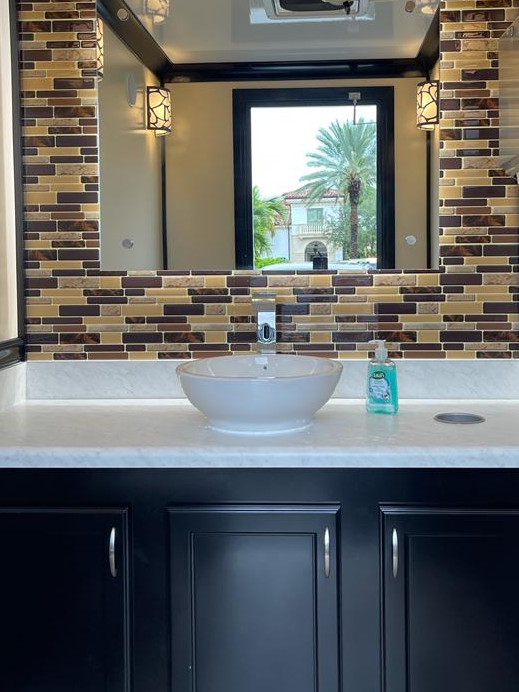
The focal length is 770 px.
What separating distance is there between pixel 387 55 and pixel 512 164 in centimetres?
55

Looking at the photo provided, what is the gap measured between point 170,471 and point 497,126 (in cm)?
145

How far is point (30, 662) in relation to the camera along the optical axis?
6.71 ft

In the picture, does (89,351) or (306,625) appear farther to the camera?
(89,351)

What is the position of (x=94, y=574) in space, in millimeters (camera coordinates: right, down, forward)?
(-417, 575, 2022)

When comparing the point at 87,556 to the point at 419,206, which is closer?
the point at 87,556

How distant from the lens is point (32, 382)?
2554 millimetres

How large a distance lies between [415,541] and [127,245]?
1.28 metres

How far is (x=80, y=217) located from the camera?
2511mm

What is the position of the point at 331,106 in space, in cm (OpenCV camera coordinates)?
(23, -75, 238)

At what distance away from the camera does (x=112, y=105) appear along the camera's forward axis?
8.05ft

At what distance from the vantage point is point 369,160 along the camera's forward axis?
7.83ft

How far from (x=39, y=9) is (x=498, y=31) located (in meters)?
1.47

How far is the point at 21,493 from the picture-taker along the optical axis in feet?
6.64

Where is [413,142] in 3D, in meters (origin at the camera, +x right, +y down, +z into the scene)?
(0.49, -0.64, 2.38)

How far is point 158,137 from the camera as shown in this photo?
2.44 m

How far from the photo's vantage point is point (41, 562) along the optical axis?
2.04 m

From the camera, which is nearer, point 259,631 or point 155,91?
point 259,631

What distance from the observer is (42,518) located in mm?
2019

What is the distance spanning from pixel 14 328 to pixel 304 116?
45.2 inches

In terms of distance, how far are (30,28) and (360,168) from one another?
45.5 inches
